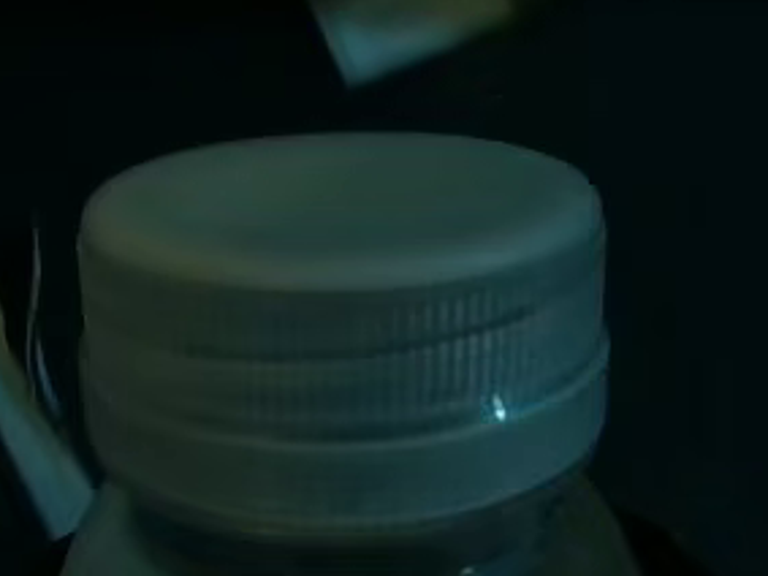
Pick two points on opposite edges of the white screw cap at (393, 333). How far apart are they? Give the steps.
Physical span ≈ 3.6 cm
Endpoints: (81, 341), (605, 328)
Apparent span = sqrt((605 - 81)^2 + (341 - 328)^2) = 524 px
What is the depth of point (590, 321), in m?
0.074
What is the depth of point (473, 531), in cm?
6.7
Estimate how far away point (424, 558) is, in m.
0.067
